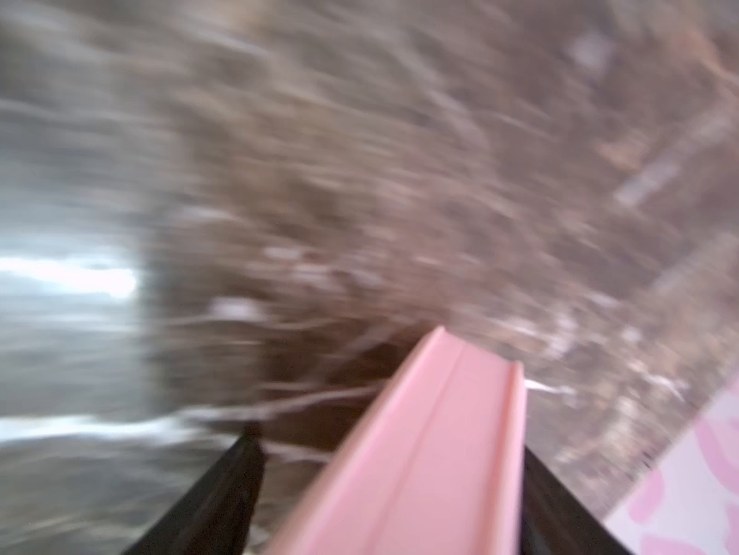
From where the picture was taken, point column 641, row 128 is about 0.094 m away.
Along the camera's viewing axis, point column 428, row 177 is 0.080 m out.
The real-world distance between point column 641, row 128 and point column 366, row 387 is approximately 0.114 m.
